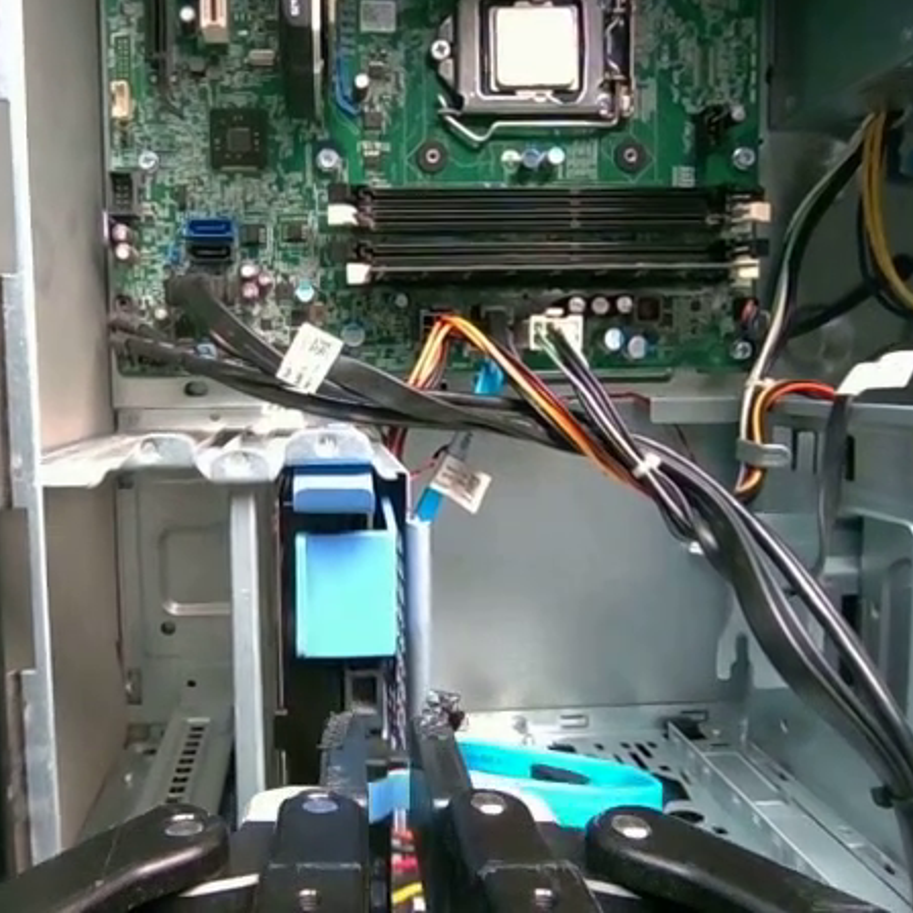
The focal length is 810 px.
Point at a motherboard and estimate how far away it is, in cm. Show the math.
Position in the image: (384, 133)
Edges: (109, 155), (757, 155)
Apparent size = 757 − 109 = 648 px
Actual size ≈ 24.2 cm
Depth = focal length × actual size / apparent size = 810 × 24.2 / 648 = 30.2 cm
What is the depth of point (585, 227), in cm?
29.5
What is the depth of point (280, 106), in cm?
29.5
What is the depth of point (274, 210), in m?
0.30
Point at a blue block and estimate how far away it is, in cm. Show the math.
Position in the image: (347, 571)
Edges: (347, 532), (347, 657)
Apparent size = 657 − 532 = 125 px
Actual size ≈ 2.6 cm
Depth = focal length × actual size / apparent size = 810 × 2.6 / 125 = 16.8 cm
